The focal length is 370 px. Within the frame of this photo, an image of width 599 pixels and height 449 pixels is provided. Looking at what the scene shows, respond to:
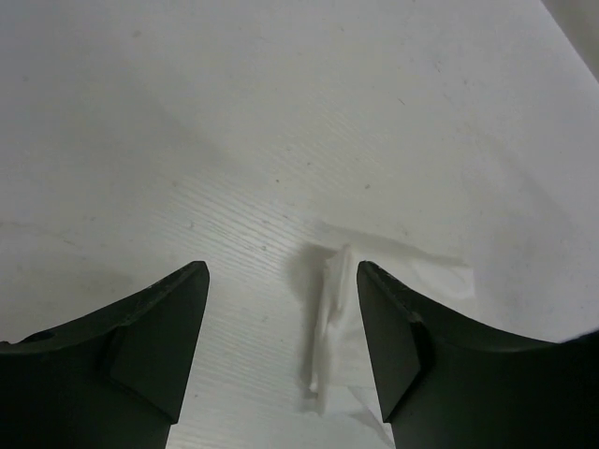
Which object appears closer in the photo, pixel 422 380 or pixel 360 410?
pixel 422 380

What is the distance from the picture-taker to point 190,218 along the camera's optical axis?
8.38 inches

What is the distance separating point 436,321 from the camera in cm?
8.3

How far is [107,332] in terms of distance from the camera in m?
0.078

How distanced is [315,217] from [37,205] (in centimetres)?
16.2

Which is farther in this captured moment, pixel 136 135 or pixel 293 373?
pixel 293 373

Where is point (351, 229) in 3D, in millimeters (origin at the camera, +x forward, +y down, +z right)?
(272, 0, 44)

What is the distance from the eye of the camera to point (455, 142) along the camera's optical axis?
34.2 cm

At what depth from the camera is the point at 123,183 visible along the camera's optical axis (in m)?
0.196

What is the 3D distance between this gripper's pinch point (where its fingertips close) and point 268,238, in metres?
0.090

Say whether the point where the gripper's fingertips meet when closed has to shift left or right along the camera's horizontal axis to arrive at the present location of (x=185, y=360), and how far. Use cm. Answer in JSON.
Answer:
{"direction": "left", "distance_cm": 3.1}

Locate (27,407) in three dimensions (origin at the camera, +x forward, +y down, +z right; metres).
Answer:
(0.056, 0.027, -0.041)

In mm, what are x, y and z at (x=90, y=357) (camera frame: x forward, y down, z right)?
(67, 24, -37)

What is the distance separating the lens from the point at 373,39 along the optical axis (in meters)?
0.297

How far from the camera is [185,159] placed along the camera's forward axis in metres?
0.214

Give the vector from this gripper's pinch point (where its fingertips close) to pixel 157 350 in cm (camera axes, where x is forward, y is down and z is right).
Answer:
(-5.1, 1.6, -3.2)

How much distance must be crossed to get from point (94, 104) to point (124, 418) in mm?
169

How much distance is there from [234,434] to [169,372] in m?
0.136

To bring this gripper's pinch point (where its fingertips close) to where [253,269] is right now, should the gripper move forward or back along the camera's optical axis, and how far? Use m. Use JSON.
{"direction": "forward", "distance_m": 0.081}

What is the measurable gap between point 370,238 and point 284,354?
10.8 cm

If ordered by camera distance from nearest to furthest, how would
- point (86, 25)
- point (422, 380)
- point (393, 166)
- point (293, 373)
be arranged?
point (422, 380)
point (86, 25)
point (293, 373)
point (393, 166)

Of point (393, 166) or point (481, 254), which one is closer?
point (393, 166)

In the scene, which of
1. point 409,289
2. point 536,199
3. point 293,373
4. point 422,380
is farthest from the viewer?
point 536,199

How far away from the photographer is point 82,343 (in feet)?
0.224

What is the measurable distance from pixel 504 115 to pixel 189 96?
0.339 metres

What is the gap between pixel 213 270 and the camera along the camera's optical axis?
0.715ft

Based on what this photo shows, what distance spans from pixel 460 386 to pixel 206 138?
197 millimetres
